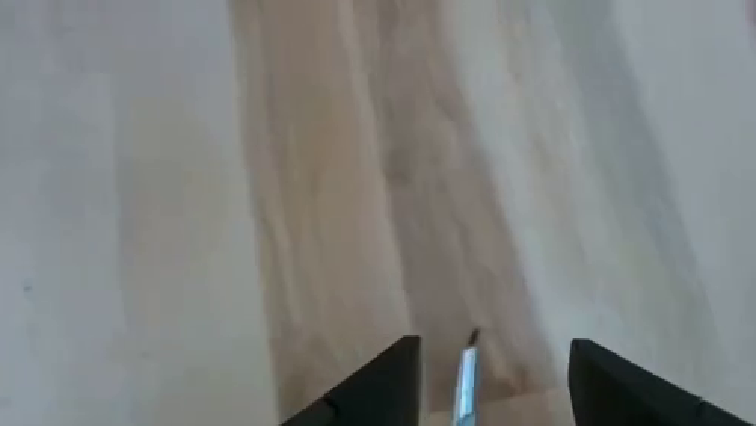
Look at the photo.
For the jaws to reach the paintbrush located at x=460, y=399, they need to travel 0.3 inches left, 1.1 inches down and 1.0 inches forward.
